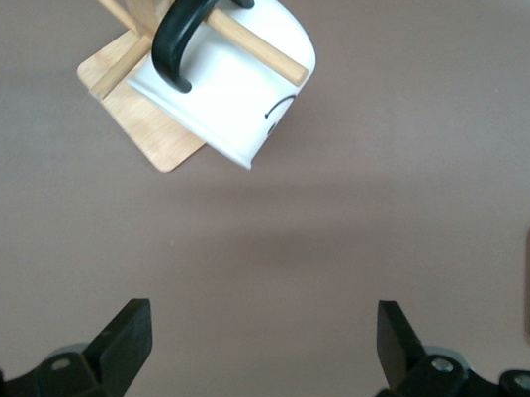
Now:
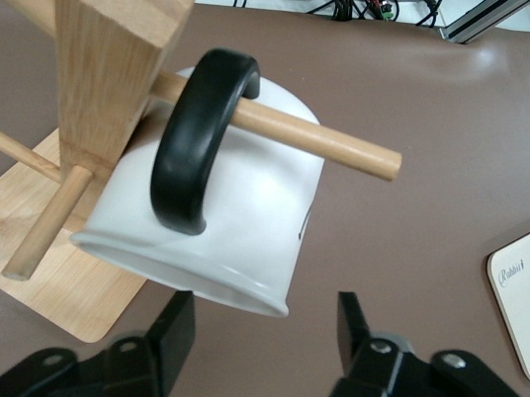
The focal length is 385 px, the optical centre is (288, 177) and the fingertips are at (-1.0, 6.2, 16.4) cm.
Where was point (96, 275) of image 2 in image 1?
[173, 125]
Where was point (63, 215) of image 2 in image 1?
[129, 66]
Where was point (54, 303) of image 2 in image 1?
[144, 136]
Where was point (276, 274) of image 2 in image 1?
[235, 137]
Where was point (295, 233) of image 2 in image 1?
[259, 112]
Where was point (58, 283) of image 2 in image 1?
[148, 123]
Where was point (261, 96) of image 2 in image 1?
[255, 7]
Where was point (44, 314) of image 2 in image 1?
[136, 141]
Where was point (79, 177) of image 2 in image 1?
[144, 43]
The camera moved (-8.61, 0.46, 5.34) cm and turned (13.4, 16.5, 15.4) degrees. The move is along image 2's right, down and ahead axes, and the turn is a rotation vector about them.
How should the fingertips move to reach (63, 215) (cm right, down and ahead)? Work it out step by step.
In image 1: (129, 66)
Lens distortion: small
Corrected for the turn = (129, 66) rotated by (-13.4, -16.5, -15.4) degrees = (-32, 216)
Disparity in x = -32 - 63 = -95 px
Pixels from centre = -32 - 288 = -320 px
Depth = (focal length * move right - pixels from centre * move ahead) / disparity = (385 * (-8.61) - (-320) * 5.34) / (-95) = (-3314.85 - (-1708.8)) / (-95) = -1606.05 / (-95) = 16.9 cm
Right of the camera = (x - centre x) * depth / focal length = (63 - 288) * 16.9 / 385 = -9.9 cm
Down from the camera = (y - centre y) * depth / focal length = (215 - 177) * 16.9 / 385 = 1.7 cm
Offset = (right, down, depth) - fingertips = (-9.9, 1.7, 16.9) - (-1.0, 6.2, 16.4) = (-8.9, -4.5, 0.5) cm
Between the fingers? no
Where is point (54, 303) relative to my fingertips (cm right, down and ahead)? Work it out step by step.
In image 1: (144, 136)
Lens distortion: small
Corrected for the turn = (144, 136) rotated by (-13.4, -16.5, -15.4) degrees = (1, 291)
Disparity in x = 1 - 54 = -53 px
Pixels from centre = 1 - 288 = -287 px
Depth = (focal length * move right - pixels from centre * move ahead) / disparity = (385 * (-8.61) - (-287) * 5.34) / (-53) = (-3314.85 - (-1532.58)) / (-53) = -1782.27 / (-53) = 33.6 cm
Right of the camera ~ -20.7 cm
Down from the camera ~ 11.2 cm
Offset = (right, down, depth) - fingertips = (-20.7, 11.2, 33.6) - (-1.0, 6.2, 16.4) = (-19.7, 5.0, 17.2) cm
Between the fingers? no
